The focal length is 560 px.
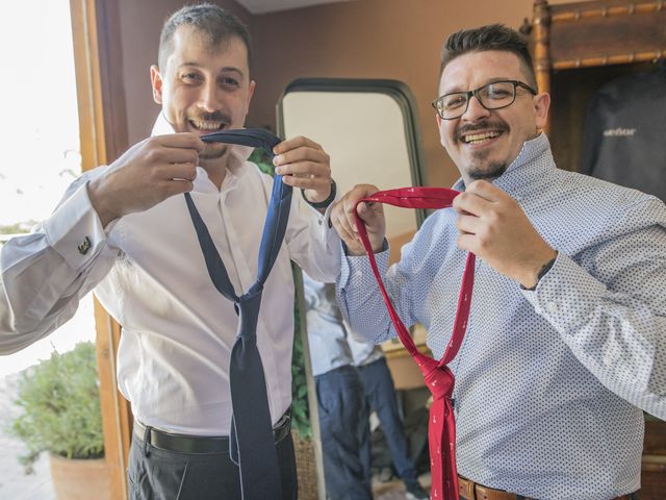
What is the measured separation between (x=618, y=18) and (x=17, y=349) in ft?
8.15

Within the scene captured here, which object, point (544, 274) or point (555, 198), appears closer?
point (544, 274)

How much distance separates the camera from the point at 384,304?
1.35 m

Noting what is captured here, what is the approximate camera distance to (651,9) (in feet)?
7.50

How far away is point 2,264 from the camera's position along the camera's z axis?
0.99 meters

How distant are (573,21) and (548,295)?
188 centimetres

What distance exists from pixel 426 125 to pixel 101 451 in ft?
7.90

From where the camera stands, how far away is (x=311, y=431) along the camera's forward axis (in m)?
2.63

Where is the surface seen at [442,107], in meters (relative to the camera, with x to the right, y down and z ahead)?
(0.25, -0.33, 1.28)

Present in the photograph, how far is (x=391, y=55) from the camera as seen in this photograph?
337 cm

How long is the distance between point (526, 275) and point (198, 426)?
77 cm

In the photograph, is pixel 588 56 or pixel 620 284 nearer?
pixel 620 284

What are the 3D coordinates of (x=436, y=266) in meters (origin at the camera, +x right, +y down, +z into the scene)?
(0.26, 0.04, 1.38)

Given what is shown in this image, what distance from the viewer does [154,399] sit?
1.23 meters

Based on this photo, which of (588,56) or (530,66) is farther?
(588,56)

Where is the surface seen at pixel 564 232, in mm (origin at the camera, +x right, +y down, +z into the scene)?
(472, -35, 1133)

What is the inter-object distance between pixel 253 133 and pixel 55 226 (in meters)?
0.42

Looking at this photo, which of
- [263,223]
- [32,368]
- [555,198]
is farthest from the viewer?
[32,368]

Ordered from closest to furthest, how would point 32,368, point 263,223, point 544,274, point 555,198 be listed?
1. point 544,274
2. point 555,198
3. point 263,223
4. point 32,368

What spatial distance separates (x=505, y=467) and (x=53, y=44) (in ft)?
6.67

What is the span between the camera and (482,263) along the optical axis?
125 centimetres

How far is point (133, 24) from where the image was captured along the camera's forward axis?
7.60ft

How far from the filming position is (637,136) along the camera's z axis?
2.53 meters
